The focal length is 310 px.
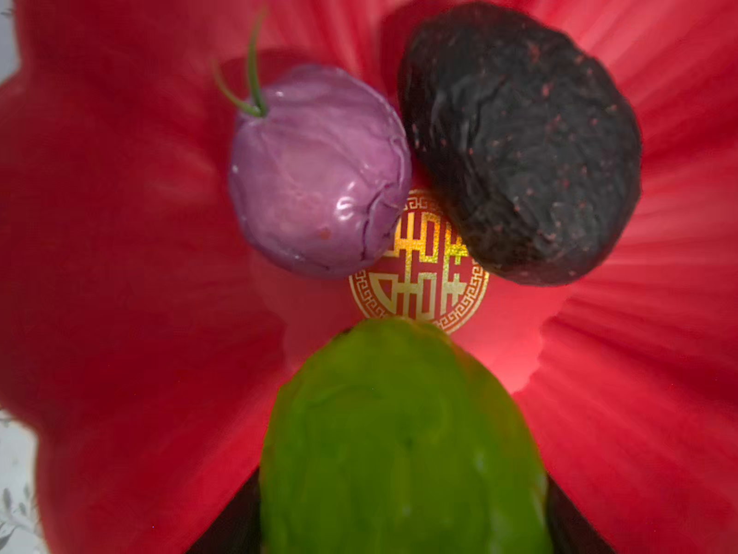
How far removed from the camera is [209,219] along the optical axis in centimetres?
12.3

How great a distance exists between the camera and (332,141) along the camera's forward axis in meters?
0.08

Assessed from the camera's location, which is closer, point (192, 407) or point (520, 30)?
point (520, 30)

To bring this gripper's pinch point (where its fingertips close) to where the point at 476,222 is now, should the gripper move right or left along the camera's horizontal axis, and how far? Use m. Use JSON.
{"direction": "right", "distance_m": 0.025}

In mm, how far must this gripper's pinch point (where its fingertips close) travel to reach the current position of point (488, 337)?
64

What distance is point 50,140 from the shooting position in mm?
92

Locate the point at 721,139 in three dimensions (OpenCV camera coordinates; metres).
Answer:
(0.114, -0.042, 0.091)

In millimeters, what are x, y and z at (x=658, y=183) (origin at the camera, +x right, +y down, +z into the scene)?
(107, -32, 106)

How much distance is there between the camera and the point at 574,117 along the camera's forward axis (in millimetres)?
75

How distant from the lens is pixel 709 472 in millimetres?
93

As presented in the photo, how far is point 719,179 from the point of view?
94mm

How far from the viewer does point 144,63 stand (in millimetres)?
100

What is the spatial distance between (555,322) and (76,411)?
0.549 feet

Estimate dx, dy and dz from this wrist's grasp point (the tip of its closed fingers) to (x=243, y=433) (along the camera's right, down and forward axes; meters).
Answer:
(-0.055, 0.005, 0.029)

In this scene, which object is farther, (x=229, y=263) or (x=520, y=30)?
(x=229, y=263)

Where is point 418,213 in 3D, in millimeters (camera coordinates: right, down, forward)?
(21, -25, 129)

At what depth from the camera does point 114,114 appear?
98 millimetres

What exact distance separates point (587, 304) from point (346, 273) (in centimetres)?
10.4

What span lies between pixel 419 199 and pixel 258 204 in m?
0.07

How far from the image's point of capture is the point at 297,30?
0.364 ft

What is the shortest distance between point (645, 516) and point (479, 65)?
14.8 centimetres

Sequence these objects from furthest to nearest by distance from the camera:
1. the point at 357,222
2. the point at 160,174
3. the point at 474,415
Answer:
the point at 160,174
the point at 357,222
the point at 474,415

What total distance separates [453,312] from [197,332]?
10.0 cm

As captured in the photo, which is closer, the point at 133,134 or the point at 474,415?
the point at 474,415

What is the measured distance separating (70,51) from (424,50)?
0.09m

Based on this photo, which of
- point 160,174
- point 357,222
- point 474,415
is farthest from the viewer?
point 160,174

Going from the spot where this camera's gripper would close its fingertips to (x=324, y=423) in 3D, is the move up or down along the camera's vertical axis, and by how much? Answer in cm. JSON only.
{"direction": "up", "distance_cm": 2.4}
